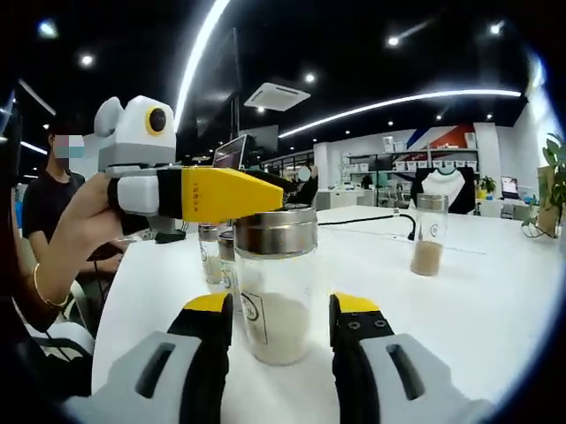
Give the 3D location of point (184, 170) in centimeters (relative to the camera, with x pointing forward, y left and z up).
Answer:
(7.9, 4.6, 1.9)

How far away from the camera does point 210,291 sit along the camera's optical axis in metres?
0.23

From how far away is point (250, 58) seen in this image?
2008 mm

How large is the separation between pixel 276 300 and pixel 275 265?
2.3 cm

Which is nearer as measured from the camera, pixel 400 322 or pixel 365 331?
pixel 365 331

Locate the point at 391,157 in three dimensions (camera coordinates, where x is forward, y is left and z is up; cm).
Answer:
(318.2, -222.3, 109.6)

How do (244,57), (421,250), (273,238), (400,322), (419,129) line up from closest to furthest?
1. (273,238)
2. (400,322)
3. (421,250)
4. (244,57)
5. (419,129)

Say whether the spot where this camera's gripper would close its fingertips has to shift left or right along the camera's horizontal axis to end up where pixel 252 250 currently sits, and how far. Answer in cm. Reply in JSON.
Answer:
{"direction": "left", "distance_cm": 2.7}

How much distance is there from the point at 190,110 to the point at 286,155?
10.313 feet

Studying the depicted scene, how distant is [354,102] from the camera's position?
3.52 metres

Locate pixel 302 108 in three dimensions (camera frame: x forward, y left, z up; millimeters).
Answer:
(3906, -519, 2450)

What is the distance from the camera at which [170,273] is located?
0.28 metres

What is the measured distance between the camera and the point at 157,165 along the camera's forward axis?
143mm

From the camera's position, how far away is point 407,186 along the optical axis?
412.4 centimetres

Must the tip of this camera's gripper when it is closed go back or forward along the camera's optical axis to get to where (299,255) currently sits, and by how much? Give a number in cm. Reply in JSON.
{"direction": "back", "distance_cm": 2.7}

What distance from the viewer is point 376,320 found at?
70 millimetres

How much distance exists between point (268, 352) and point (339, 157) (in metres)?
5.91

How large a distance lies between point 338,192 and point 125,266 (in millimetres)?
3502

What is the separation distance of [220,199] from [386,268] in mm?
290

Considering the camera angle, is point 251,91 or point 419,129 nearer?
point 251,91

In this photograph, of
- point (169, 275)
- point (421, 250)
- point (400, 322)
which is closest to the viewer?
point (400, 322)

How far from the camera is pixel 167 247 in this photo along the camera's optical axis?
0.41m

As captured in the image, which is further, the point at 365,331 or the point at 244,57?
the point at 244,57

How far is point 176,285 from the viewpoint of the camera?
0.776ft

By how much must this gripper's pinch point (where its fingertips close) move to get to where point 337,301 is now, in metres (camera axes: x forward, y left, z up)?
(-0.034, -0.021, 0.005)

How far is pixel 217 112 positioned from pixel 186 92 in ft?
7.99

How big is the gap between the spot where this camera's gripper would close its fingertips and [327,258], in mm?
228
